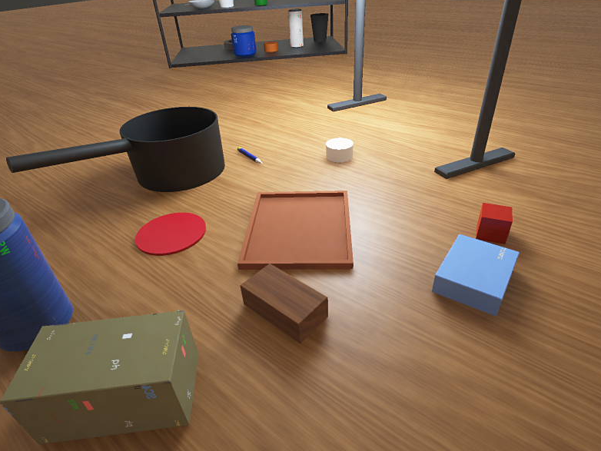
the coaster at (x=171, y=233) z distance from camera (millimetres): 568
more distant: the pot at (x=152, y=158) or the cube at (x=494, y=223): pot
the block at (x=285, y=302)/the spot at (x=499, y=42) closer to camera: block at (x=285, y=302)
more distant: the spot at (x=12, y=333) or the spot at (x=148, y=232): spot at (x=148, y=232)
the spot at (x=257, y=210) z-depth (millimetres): 602
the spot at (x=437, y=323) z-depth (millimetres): 414
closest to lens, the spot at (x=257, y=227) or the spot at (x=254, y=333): spot at (x=254, y=333)
